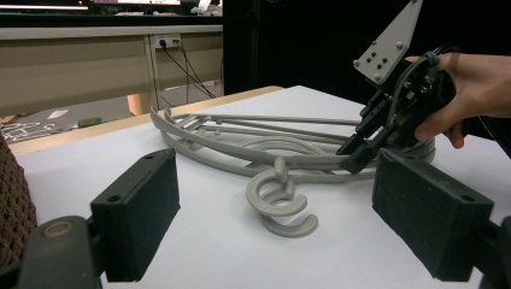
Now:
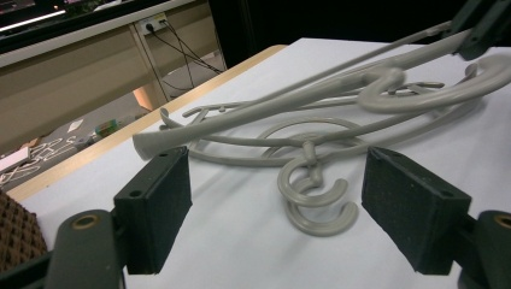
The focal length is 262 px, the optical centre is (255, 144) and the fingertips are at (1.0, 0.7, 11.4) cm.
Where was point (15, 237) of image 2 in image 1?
[3, 187]
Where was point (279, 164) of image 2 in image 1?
[253, 174]
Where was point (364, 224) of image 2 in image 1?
[323, 234]
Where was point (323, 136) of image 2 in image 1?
[295, 155]
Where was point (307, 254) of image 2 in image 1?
[277, 251]
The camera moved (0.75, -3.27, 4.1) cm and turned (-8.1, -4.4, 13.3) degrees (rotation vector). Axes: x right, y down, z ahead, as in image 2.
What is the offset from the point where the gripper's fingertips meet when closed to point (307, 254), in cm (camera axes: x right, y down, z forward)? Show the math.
Same point in image 1: (277, 251)
Lens distortion: small
Without the rotation = (277, 251) rotated by (8.1, 4.4, -13.3) degrees = (315, 201)
Disparity in y = 201 - 254 = -53 px
Pixels from centre = 201 - 144 = 57 px
Depth = (focal length * move down - pixels from centre * move ahead) / disparity = (262 * (-3.27) - 57 * 4.1) / (-53) = (-856.74 - 233.7) / (-53) = -1090.44 / (-53) = 20.6 cm
Right of the camera = (x - centre x) * depth / focal length = (307 - 255) * 20.6 / 262 = 4.1 cm
Down from the camera = (y - centre y) * depth / focal length = (254 - 144) * 20.6 / 262 = 8.6 cm
From the fingertips = (right, down, depth) - fingertips = (4.1, 8.6, 20.6) - (1.0, 0.7, 11.4) = (3.1, 7.9, 9.2) cm
Would closing now pinch that exact spot? no
